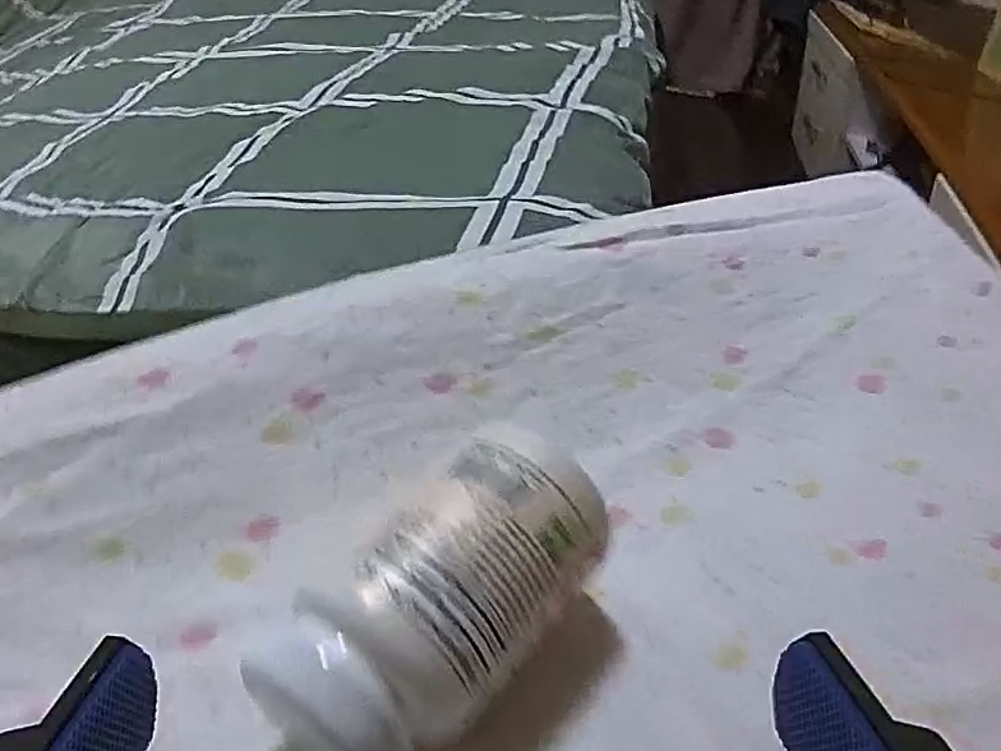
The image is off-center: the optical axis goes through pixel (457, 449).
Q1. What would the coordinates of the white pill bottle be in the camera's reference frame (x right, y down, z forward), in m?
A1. (-0.002, 0.035, 0.151)

